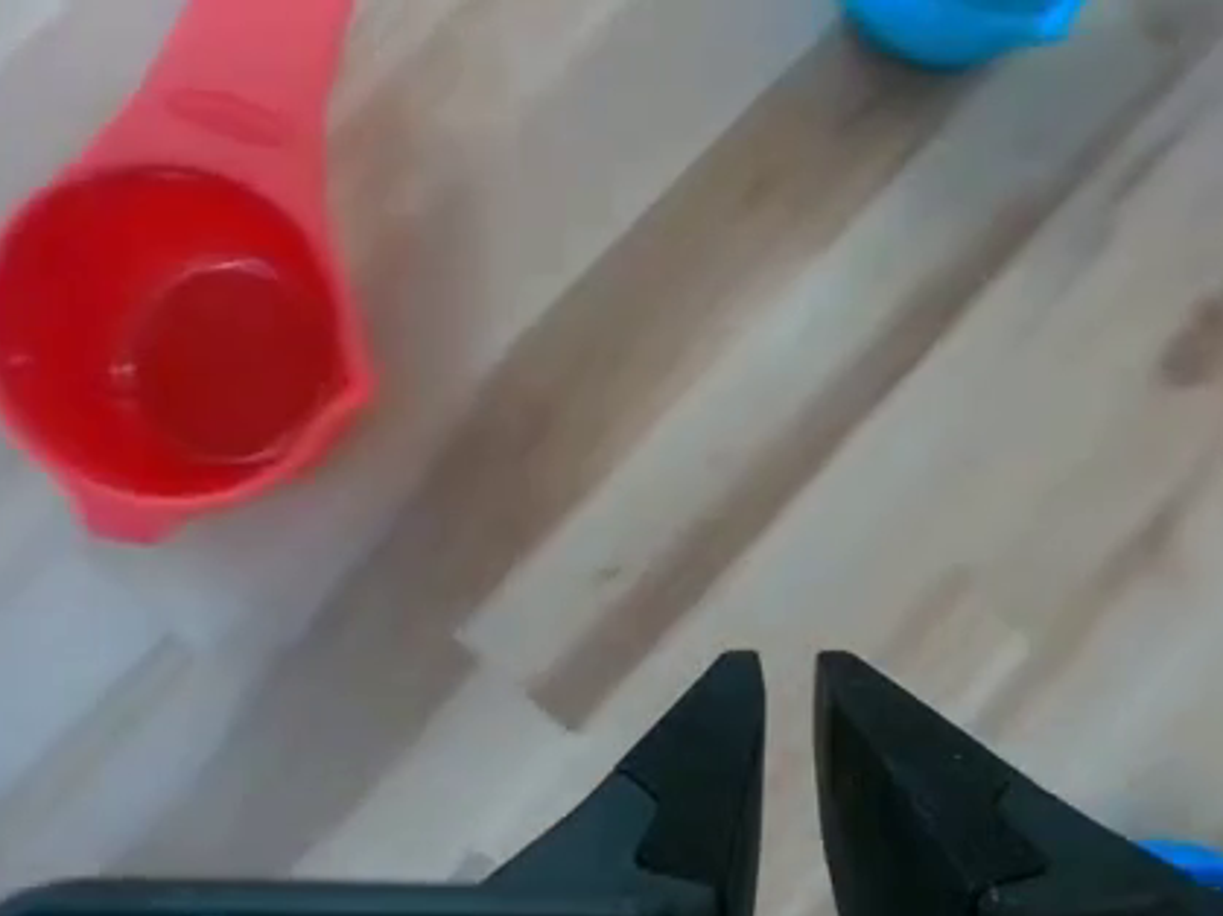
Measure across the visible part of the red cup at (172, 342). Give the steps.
Real size ≈ 9.8 cm
Endpoints: (155, 62), (183, 519)
Apparent size = sqrt((183 - 155)^2 + (519 - 62)^2) = 458 px
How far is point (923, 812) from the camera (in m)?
0.069
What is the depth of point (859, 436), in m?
0.284
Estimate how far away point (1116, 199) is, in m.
0.298
